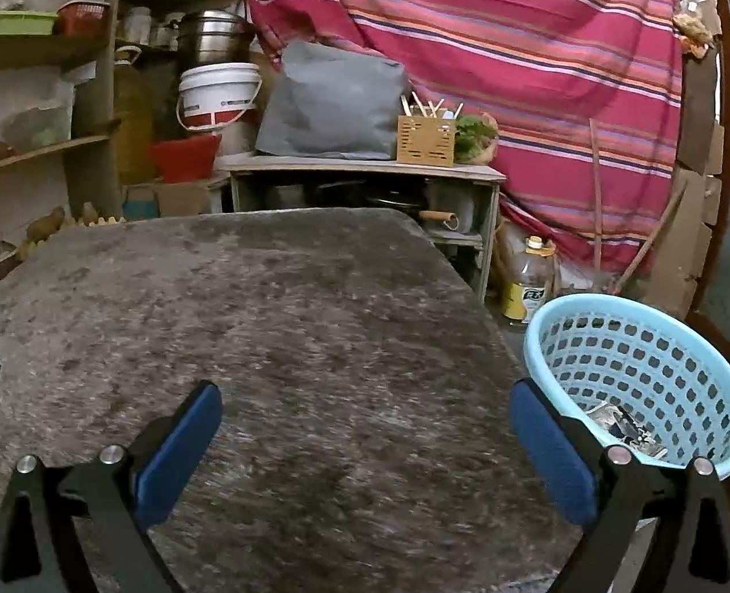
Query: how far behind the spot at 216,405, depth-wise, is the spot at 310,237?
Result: roughly 398 mm
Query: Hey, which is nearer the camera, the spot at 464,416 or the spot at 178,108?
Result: the spot at 464,416
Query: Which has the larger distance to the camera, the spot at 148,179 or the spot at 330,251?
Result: the spot at 148,179
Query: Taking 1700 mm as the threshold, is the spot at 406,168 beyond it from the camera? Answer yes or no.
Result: no
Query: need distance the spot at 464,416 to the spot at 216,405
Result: roughly 153 mm
